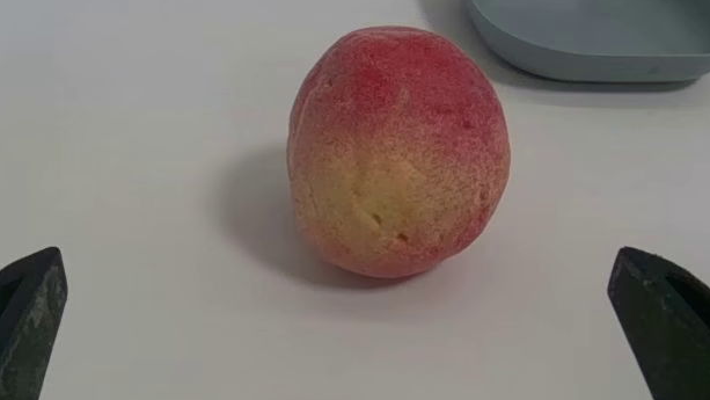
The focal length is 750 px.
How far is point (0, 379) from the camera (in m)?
0.094
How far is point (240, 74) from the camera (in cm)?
34.1
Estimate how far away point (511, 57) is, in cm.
34.3
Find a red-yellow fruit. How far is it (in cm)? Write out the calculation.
Pixel: (397, 132)
Opposite edges: (398, 27), (398, 277)
Apparent span = 277 - 27 = 250 px
Physical span ≈ 7.5 cm
Distance from the camera = focal length * physical span / apparent span = 750 * 7.5 / 250 = 22.5 cm
